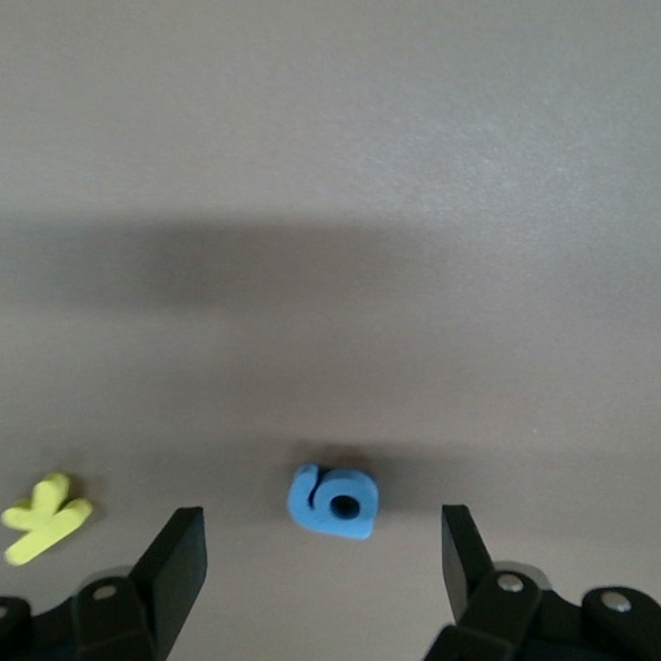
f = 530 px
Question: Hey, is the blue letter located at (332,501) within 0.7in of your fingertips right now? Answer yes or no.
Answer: no

